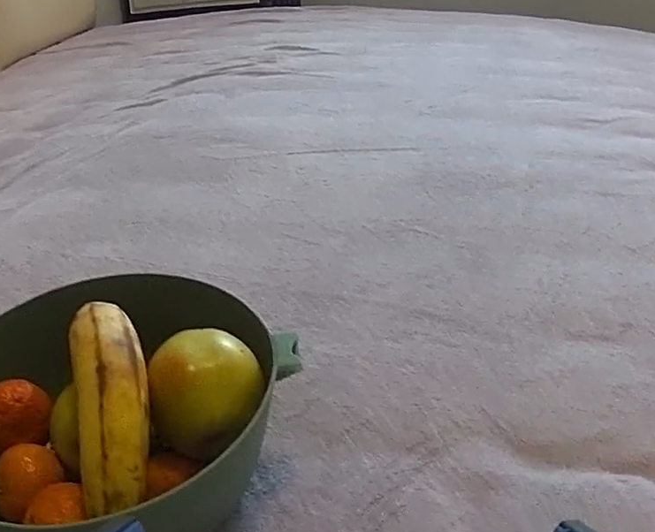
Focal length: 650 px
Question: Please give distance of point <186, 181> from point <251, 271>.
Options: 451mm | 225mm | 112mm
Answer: 225mm

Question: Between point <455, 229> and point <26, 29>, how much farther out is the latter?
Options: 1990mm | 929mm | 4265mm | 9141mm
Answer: 929mm

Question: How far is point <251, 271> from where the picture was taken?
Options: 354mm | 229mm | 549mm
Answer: 549mm

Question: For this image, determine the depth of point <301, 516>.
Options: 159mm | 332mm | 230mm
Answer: 332mm

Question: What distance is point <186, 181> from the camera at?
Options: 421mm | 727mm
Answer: 727mm

